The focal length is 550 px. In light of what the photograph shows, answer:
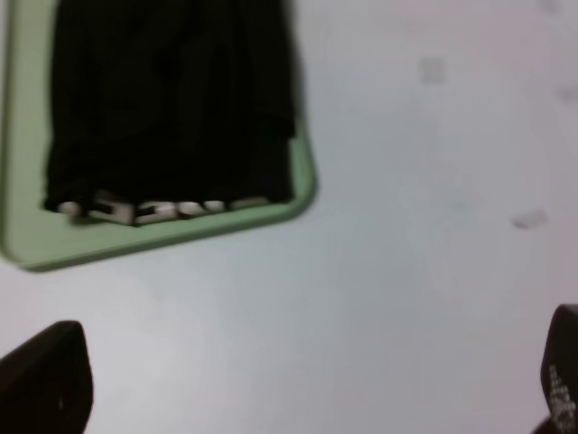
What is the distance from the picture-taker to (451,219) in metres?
0.436

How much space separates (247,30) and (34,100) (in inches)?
8.03

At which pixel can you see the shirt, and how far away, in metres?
(172, 100), 0.436 metres

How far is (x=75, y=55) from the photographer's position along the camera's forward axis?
1.544 ft

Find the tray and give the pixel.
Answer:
(163,234)

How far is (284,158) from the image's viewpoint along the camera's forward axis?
0.459 metres

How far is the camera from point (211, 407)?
1.298ft

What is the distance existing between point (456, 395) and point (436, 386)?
1.4 centimetres

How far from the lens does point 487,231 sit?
43.1 cm

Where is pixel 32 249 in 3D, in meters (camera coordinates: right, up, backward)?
(-0.207, -0.029, -0.450)

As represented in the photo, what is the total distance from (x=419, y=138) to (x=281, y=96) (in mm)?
123

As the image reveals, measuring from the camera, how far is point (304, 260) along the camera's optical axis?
0.432 m

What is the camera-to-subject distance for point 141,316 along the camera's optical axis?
1.394 ft

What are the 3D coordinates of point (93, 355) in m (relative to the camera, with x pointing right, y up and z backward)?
(-0.146, -0.107, -0.416)

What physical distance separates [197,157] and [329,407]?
0.209 metres

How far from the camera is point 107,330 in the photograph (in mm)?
423
